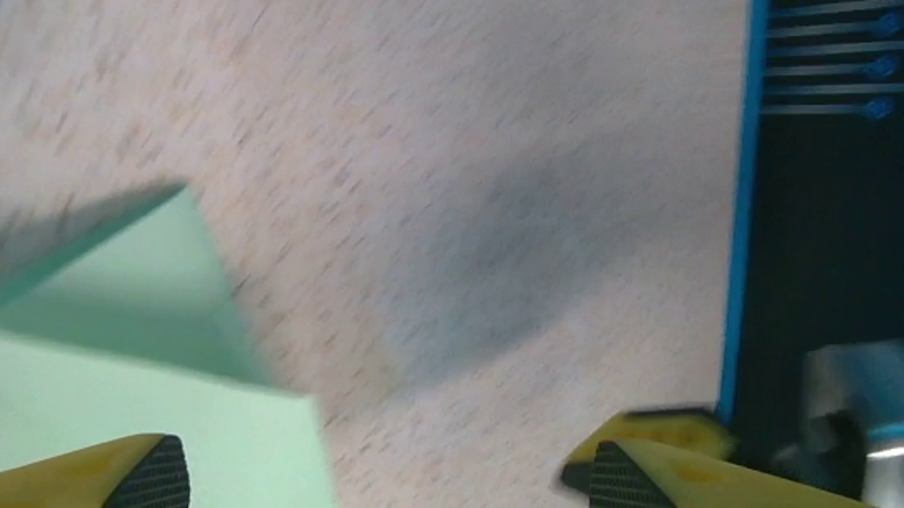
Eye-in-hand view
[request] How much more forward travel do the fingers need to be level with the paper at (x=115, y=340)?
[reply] 8.1 cm.
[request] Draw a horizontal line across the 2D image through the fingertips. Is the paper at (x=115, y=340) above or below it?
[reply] Above.
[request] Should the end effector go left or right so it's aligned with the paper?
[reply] Left.
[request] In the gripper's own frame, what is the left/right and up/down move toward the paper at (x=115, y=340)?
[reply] Left by 7.9 cm and down by 3.9 cm.
